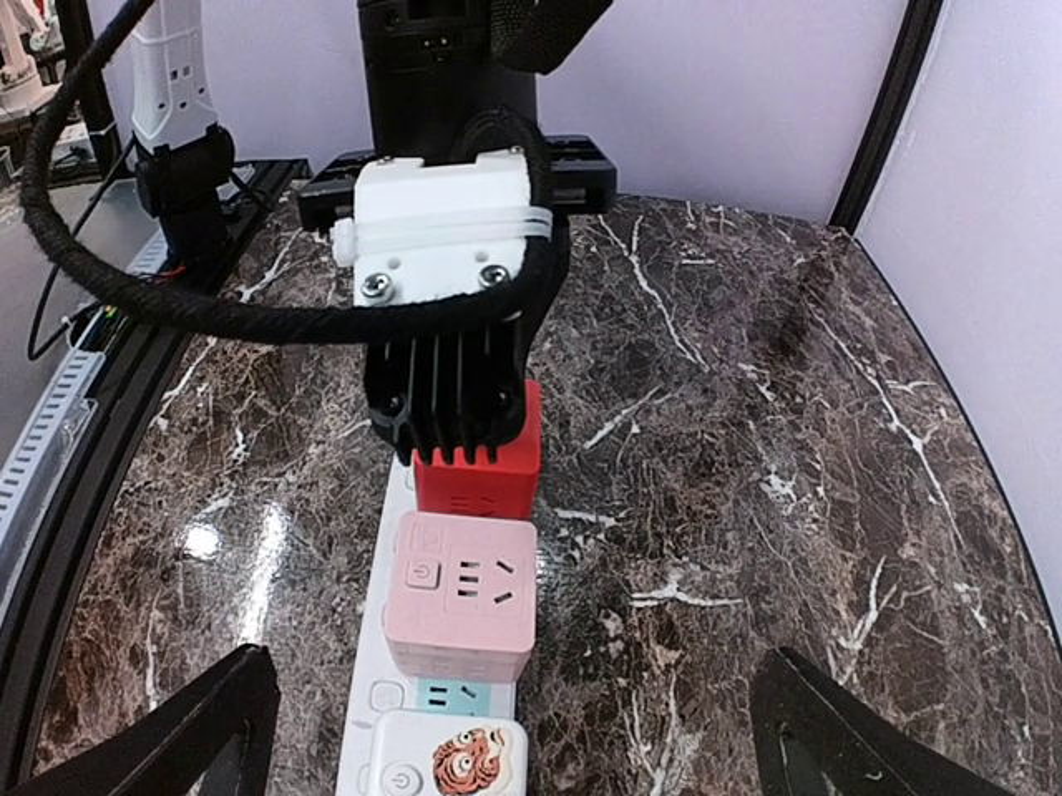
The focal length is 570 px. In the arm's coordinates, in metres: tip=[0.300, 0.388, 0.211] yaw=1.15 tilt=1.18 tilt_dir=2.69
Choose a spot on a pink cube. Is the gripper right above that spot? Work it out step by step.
Pink cube: at (458, 614)
Where the gripper would land: (490, 753)
Gap right in the image ≈ -0.014 m
Gap up in the image ≈ 0.055 m
Image right, in the arm's axes = (cos(yaw), sin(yaw)) = (cos(1.15), sin(1.15)) = (0.408, 0.913)
Image up, in the arm's axes = (-sin(yaw), cos(yaw)) = (-0.913, 0.408)
Move = gap right × image right + gap up × image up = -0.014 × (0.408, 0.913) + 0.055 × (-0.913, 0.408) = (-0.056, 0.010) m
New position = tip + move = (0.300, 0.388) + (-0.056, 0.010) = (0.244, 0.398) m
Distance to move = √((-0.056)² + 0.010²) = 0.057 m
Lined up (within 0.02 m)? 0.057 ≥ 0.02, so no
